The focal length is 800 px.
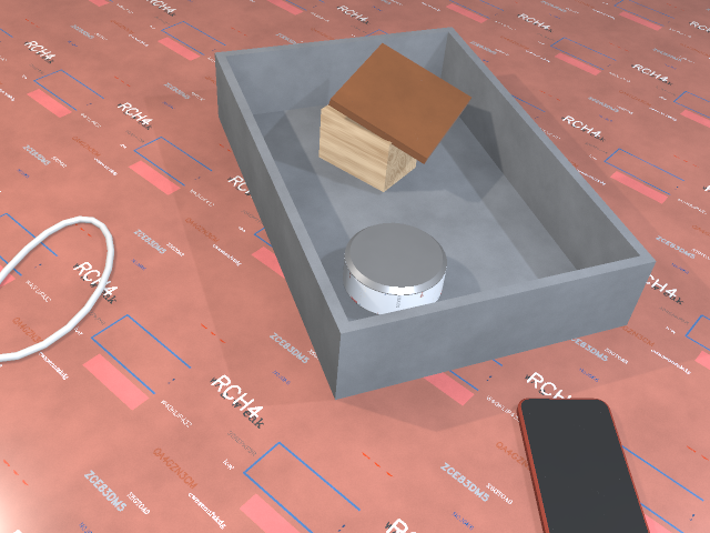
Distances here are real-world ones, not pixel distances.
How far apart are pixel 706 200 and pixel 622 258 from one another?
0.219 metres

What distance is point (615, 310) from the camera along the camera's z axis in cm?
64.4

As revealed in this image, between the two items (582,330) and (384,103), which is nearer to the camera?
(582,330)

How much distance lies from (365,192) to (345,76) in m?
0.159

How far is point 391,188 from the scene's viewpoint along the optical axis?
772 millimetres

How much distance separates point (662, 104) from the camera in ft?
3.032

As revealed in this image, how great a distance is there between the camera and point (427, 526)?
524 mm

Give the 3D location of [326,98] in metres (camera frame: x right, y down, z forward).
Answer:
(-0.030, -0.181, 0.862)

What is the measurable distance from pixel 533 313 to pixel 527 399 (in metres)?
0.065

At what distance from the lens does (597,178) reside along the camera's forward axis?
2.666 ft

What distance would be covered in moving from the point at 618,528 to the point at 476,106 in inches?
18.05

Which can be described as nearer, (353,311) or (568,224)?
(353,311)

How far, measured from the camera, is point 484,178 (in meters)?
0.794

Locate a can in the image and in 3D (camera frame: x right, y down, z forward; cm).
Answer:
(393,268), at (3.1, 0.1, 64.2)

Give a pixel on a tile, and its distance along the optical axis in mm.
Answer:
(401,102), 752 mm

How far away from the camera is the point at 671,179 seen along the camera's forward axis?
0.820 meters

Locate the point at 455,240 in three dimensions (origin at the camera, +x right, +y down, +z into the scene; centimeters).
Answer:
(9.1, -2.4, 72.4)

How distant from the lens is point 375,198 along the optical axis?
759mm
